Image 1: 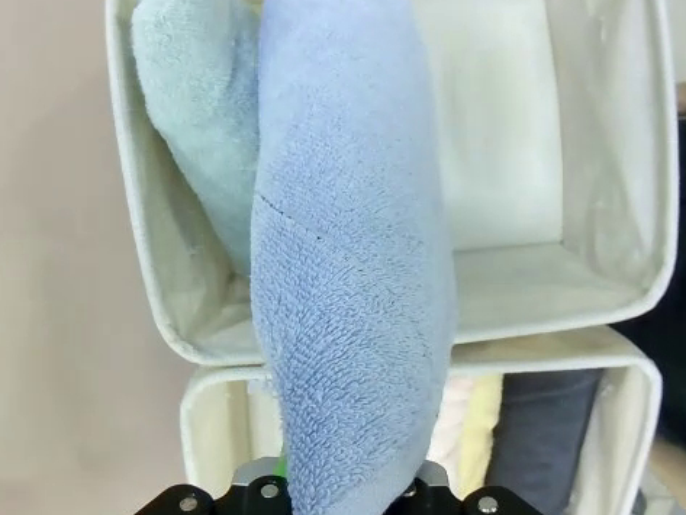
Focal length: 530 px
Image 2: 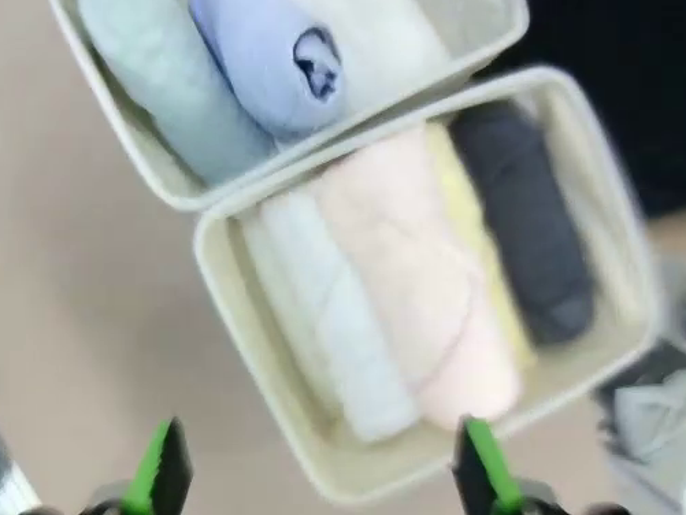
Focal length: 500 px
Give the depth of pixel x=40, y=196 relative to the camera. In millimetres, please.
408 mm
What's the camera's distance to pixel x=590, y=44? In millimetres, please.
416 mm
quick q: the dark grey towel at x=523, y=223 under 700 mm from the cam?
yes
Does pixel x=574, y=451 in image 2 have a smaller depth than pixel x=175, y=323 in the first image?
no
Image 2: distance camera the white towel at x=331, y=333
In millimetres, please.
360 mm
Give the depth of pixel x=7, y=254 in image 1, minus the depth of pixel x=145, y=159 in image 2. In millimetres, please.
105 mm
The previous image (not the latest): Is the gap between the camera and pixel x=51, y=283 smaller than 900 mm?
yes
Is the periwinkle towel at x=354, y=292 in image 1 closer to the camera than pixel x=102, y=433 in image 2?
yes
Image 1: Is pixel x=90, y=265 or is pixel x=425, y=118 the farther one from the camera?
pixel x=90, y=265
